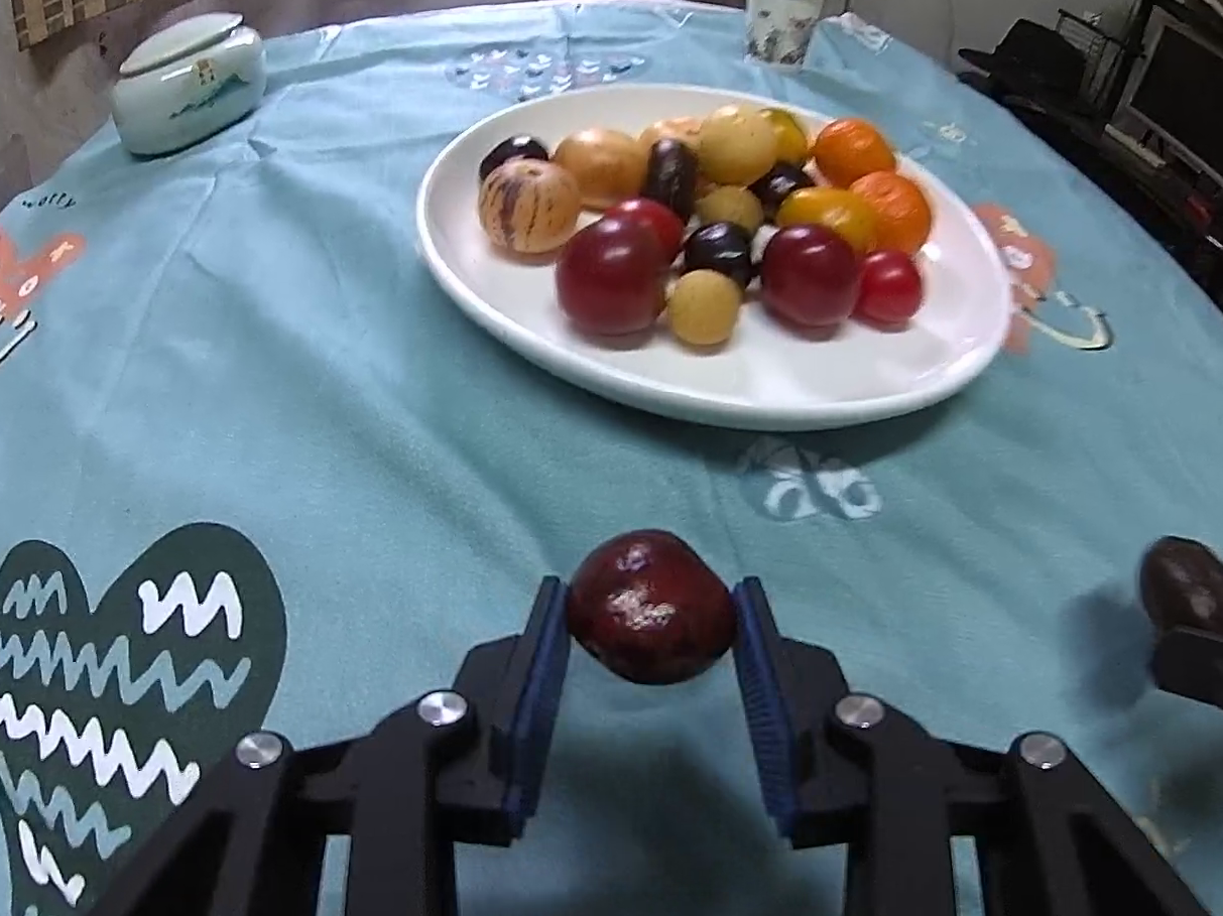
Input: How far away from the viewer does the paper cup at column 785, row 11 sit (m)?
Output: 0.429 m.
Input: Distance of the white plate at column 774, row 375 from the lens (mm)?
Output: 216 mm.
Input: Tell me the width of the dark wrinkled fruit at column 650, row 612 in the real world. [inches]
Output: 1.2 in.
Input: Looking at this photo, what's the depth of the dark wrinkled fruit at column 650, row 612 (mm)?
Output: 106 mm.
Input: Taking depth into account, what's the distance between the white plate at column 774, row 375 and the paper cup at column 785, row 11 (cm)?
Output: 40.7 cm.
